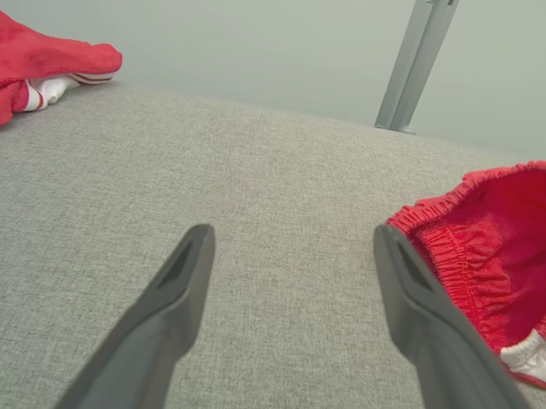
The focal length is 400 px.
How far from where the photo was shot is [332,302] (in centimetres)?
21.5

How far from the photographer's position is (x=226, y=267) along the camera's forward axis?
224 millimetres

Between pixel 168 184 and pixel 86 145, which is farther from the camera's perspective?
pixel 86 145

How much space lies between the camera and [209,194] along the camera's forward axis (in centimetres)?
27.4

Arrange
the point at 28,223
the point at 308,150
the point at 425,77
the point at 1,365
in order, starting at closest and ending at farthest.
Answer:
the point at 1,365 → the point at 28,223 → the point at 308,150 → the point at 425,77

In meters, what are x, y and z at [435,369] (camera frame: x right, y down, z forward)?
(0.029, 0.030, 0.069)

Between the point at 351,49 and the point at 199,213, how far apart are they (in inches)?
22.06

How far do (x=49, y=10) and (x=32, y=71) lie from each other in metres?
0.45

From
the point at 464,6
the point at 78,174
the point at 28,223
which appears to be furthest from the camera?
the point at 464,6

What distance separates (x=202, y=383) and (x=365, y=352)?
3.17 inches

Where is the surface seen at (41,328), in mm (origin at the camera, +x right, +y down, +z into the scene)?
(-105, 57, 180)

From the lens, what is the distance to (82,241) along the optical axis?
0.22 m

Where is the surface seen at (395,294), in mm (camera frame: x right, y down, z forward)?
(27, 20, 86)

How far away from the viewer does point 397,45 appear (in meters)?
0.70

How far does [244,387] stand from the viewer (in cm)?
17.3

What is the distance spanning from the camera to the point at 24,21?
2.228 feet

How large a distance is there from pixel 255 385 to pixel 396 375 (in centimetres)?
6.8

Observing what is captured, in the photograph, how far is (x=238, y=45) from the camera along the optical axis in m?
0.70

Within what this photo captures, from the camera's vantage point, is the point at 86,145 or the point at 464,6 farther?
the point at 464,6

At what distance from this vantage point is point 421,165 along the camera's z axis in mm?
367

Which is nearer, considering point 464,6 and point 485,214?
point 485,214

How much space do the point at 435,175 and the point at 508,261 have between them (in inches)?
6.06

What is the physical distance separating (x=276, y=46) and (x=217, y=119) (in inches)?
14.95
